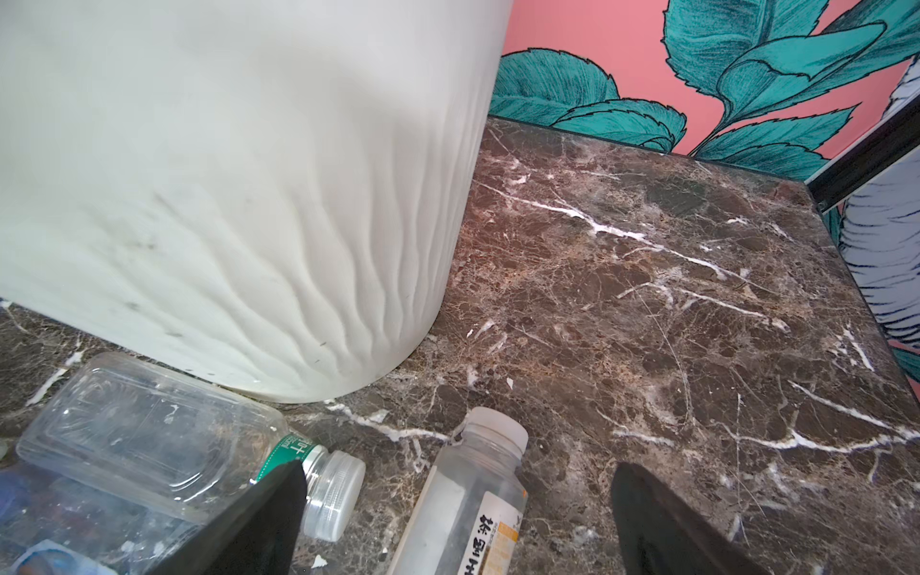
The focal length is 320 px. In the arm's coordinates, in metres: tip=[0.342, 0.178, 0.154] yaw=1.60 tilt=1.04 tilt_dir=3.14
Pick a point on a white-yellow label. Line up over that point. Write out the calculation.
White-yellow label: pixel (500, 536)
Going straight down, the gripper lands at: (441, 497)
Offset right in the image ≈ 0.030 m
Offset up in the image ≈ -0.016 m
Image right, in the arm's axes = (cos(yaw), sin(yaw)) = (cos(1.60), sin(1.60)) = (-0.029, 1.000)
Image up, in the arm's axes = (-sin(yaw), cos(yaw)) = (-1.000, -0.029)
Move = offset right × image right + offset up × image up = 0.030 × (-0.029, 1.000) + (-0.016) × (-1.000, -0.029) = (0.015, 0.030) m
New position = tip + move = (0.342, 0.178) + (0.015, 0.030) = (0.357, 0.208) m
Distance to move = √(0.015² + 0.030²) = 0.034 m
Already lined up (within 0.02 m)? 0.034 ≥ 0.02, so no
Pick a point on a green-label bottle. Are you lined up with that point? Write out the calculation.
Green-label bottle: pixel (149, 428)
Going straight down, the gripper lands at: (441, 497)
Offset right in the image ≈ -0.153 m
Offset up in the image ≈ 0.029 m
Image right, in the arm's axes = (cos(yaw), sin(yaw)) = (cos(1.60), sin(1.60)) = (-0.029, 1.000)
Image up, in the arm's axes = (-sin(yaw), cos(yaw)) = (-1.000, -0.029)
Move = offset right × image right + offset up × image up = -0.153 × (-0.029, 1.000) + 0.029 × (-1.000, -0.029) = (-0.025, -0.154) m
New position = tip + move = (0.342, 0.178) + (-0.025, -0.154) = (0.317, 0.024) m
Distance to move = √((-0.025)² + (-0.154)²) = 0.156 m
Lined up (within 0.02 m)? 0.156 ≥ 0.02, so no
